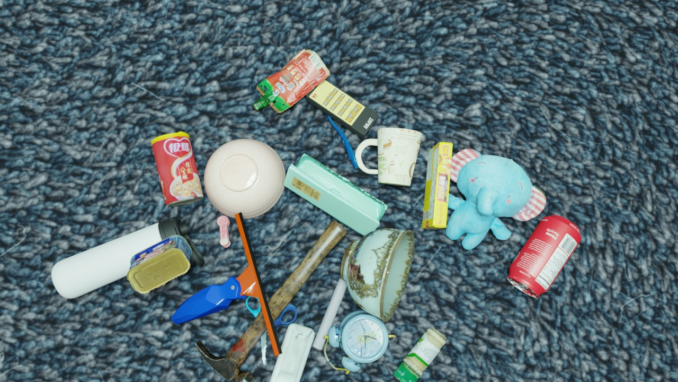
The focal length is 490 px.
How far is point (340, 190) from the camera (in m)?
0.83
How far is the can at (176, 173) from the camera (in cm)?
86.7
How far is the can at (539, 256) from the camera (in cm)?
87.8
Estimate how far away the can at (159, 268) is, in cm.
79.7
